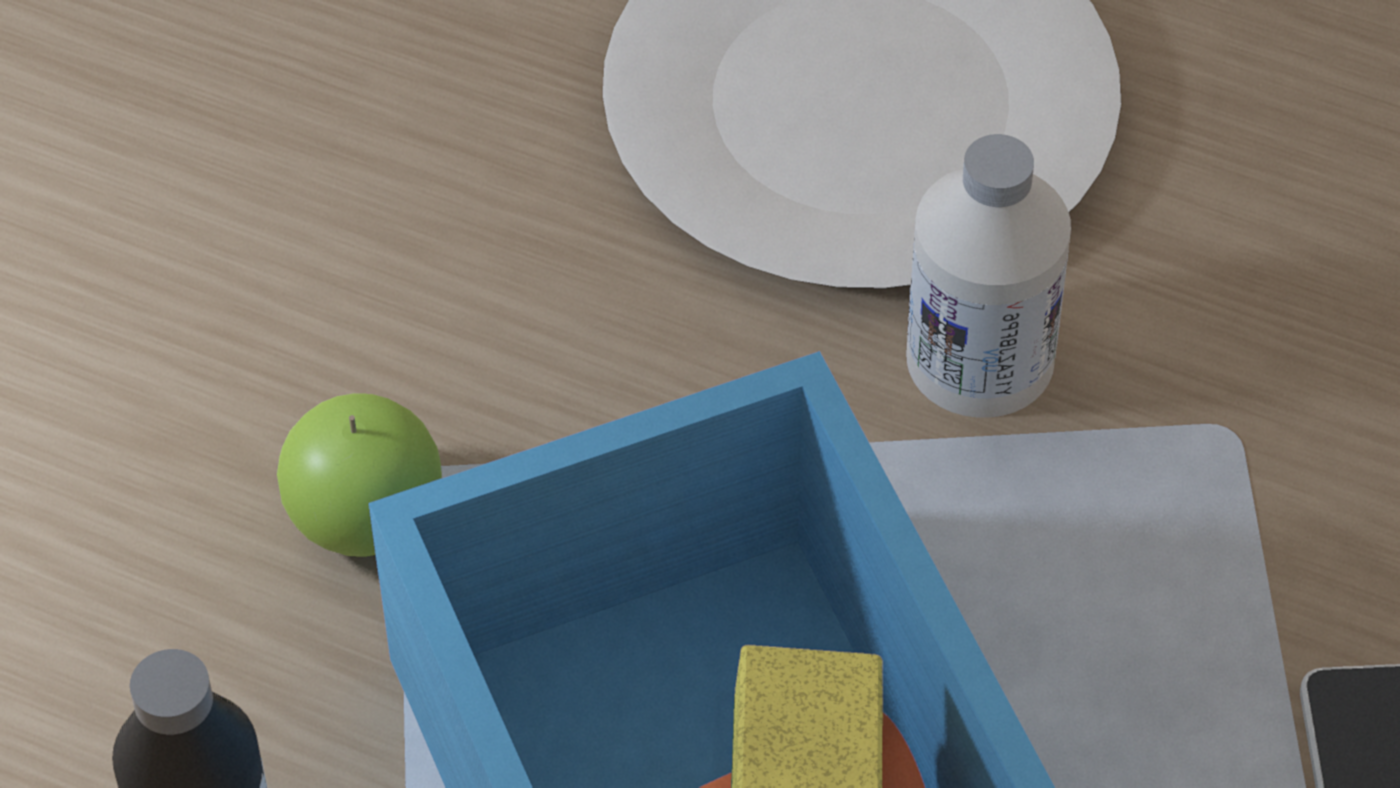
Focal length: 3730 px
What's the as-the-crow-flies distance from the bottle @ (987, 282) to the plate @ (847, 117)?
Looks like 0.20 m.

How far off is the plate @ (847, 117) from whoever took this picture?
That's 1.79 m.

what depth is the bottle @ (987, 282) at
Maybe 1.61 m.

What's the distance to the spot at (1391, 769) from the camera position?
The camera is 1.57 m from the spot at (1391, 769).

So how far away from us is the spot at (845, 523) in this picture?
The camera is 1.56 m from the spot at (845, 523).

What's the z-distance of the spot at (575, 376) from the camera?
Somewhere near 1.70 m.

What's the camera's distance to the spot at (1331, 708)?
The spot at (1331, 708) sits about 1.59 m away.

